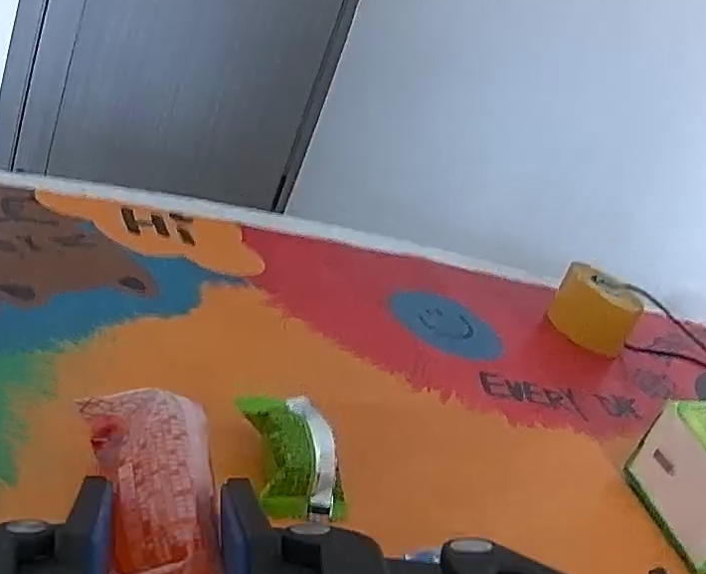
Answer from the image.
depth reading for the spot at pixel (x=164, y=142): 1.93 m
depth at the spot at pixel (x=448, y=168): 1.51 m
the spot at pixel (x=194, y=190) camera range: 2.04 m
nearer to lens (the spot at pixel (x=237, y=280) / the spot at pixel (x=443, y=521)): The spot at pixel (x=443, y=521)
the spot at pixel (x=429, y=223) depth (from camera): 1.54 m
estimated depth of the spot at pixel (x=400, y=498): 0.35 m
